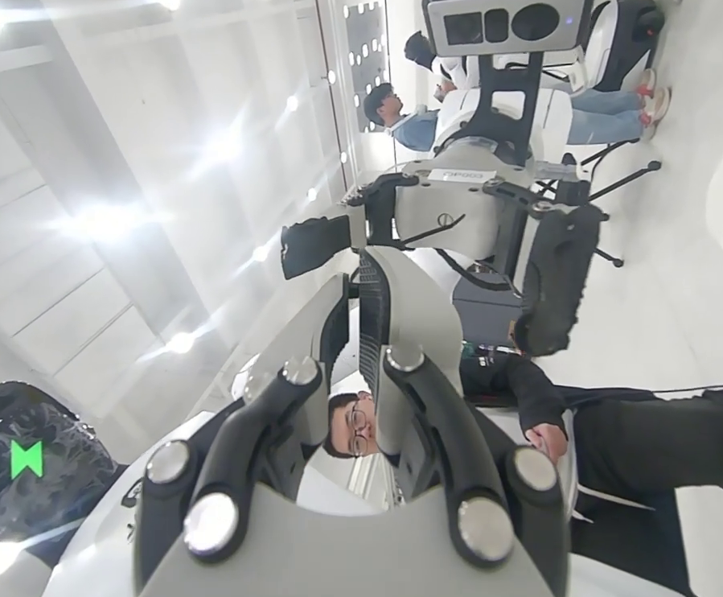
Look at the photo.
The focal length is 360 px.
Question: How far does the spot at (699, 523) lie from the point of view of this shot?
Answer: That's 146.6 cm.

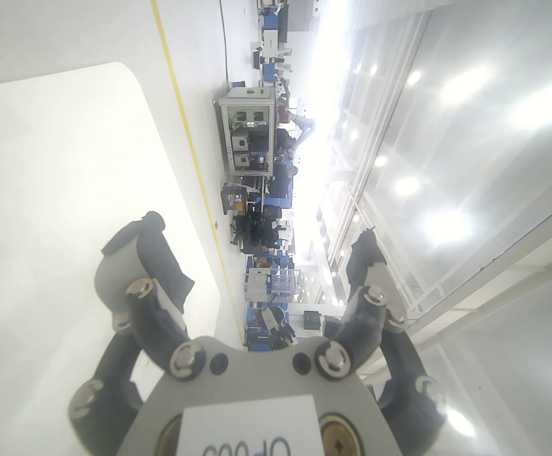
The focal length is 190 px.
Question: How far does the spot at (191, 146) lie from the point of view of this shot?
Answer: That's 213.4 cm.

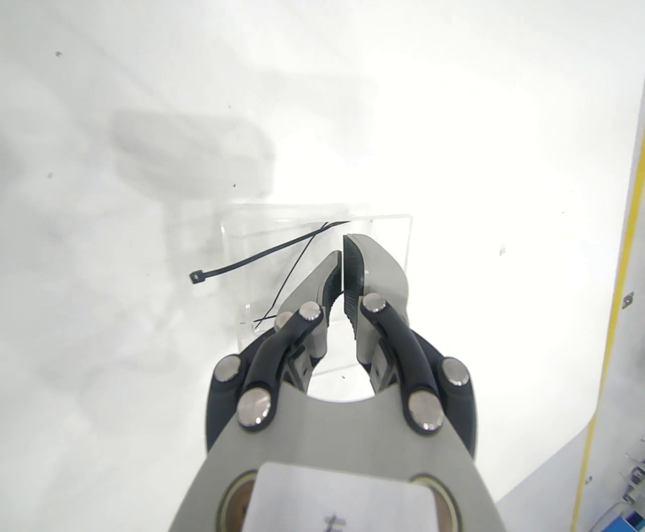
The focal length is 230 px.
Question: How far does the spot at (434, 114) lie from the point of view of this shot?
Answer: That's 15.1 cm.

